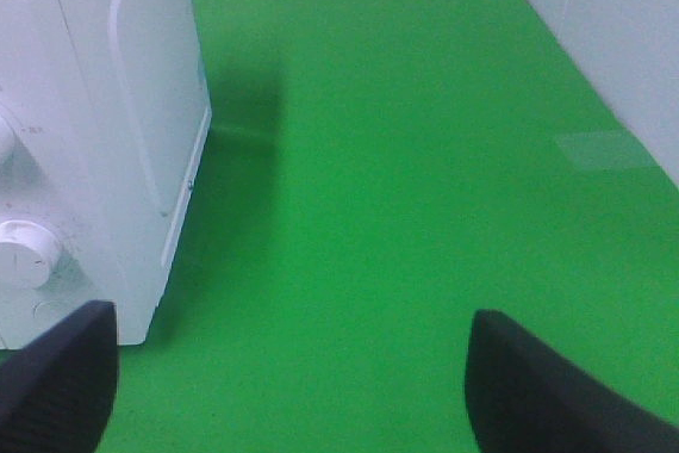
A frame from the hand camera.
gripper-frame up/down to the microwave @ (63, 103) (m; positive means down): -0.012
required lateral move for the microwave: left
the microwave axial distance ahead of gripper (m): 0.173
